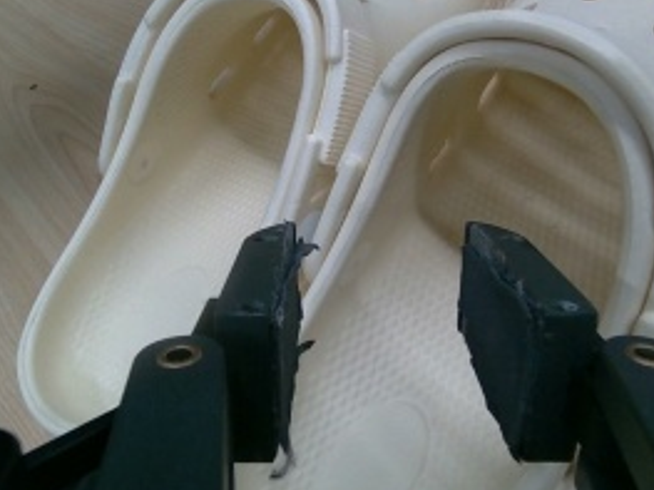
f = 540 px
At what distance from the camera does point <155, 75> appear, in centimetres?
~18.6 centimetres
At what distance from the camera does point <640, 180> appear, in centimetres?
~10.7 centimetres
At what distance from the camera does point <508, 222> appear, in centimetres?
~20.4 centimetres
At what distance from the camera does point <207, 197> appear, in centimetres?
~22.2 centimetres
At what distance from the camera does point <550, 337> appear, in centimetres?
~7.0 centimetres
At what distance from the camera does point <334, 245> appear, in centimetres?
~14.9 centimetres
